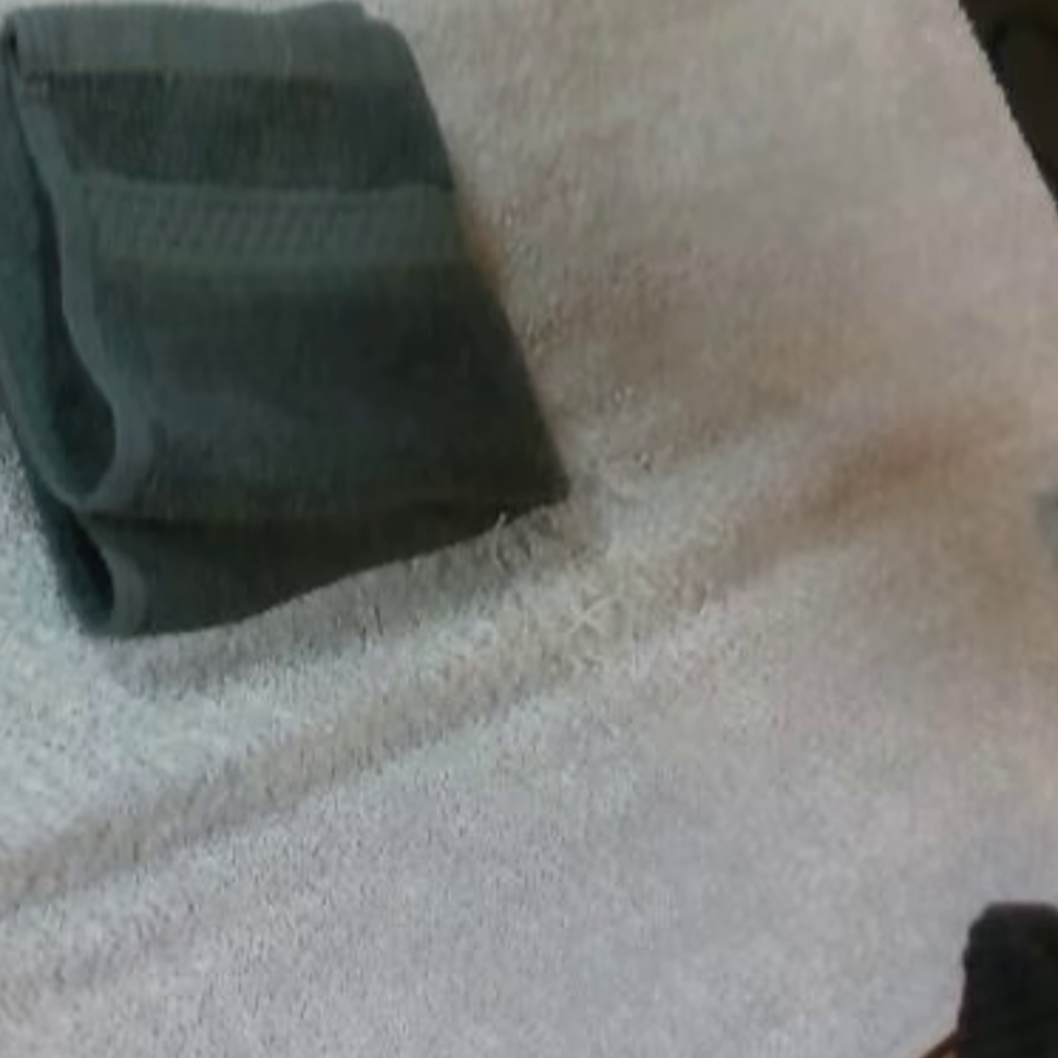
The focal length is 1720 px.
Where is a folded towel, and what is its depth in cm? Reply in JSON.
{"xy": [239, 313], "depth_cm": 44.4}
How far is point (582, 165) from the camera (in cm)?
53.7
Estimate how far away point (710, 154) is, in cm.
56.9
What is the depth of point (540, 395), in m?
0.502
